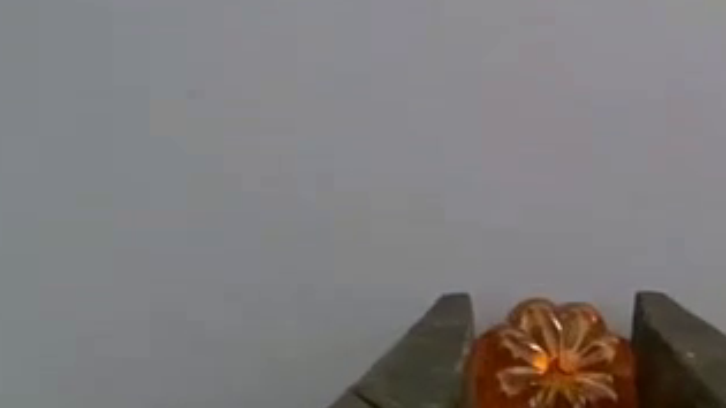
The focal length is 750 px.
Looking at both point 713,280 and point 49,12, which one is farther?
point 49,12

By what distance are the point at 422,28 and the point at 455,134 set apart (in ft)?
0.076

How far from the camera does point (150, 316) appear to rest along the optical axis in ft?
0.363

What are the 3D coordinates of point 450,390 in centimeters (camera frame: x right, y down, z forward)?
(0.9, 1.9, 7.5)

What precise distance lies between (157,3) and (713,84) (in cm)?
10.0

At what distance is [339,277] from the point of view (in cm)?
11.3

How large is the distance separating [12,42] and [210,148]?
0.131 feet

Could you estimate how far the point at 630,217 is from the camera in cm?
11.6

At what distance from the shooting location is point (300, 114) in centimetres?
12.7

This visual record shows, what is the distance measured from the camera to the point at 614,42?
0.134m

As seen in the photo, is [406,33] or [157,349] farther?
[406,33]

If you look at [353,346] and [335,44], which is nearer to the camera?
[353,346]

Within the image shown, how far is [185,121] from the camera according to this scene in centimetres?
12.6

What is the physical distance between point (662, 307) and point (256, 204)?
6.2cm

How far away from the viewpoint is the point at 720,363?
0.076m

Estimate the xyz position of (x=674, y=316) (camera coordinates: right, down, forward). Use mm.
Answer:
(40, 14, 91)

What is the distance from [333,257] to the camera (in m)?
0.114

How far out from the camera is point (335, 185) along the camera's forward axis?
0.120m

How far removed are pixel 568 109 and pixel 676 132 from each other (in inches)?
0.76

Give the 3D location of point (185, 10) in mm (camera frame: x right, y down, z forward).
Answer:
(-30, -34, 138)
